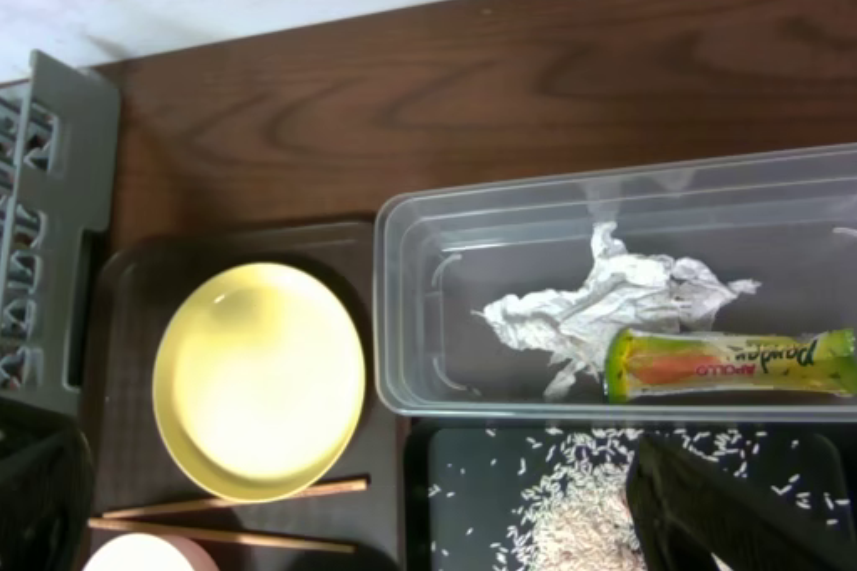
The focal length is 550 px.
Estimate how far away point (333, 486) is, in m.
0.41
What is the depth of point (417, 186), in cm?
44.2
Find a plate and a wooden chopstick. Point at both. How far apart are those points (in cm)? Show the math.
Plate: at (260, 365), depth ≈ 44.9 cm
Wooden chopstick: at (251, 540), depth ≈ 41.8 cm
Difference in the image plane ≈ 13.0 cm
Depth difference = 44.9 - 41.8 = 3.1 cm
Distance = √(difference in the image plane² + depth difference²) = √(13.0² + 3.1²) = 13.4 cm
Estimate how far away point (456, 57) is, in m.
0.46
